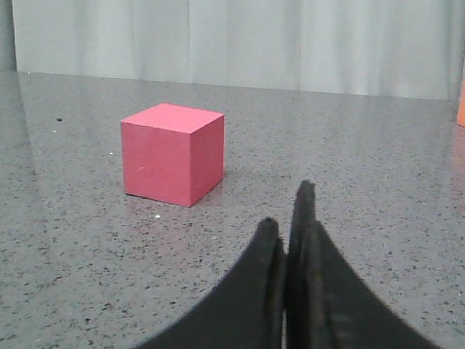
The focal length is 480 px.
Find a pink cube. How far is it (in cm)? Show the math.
Location: (172, 142)
Opposite edges: (123, 153), (223, 156)
Span in pixels = √((223 − 123)² + (156 − 153)²) = 100 px
Physical span ≈ 8.0 cm
Depth = focal length × physical span / span in pixels = 480 × 8.0 / 100 = 38.4 cm
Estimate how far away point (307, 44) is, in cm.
76.0
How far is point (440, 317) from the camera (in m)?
0.263
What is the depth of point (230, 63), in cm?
77.6
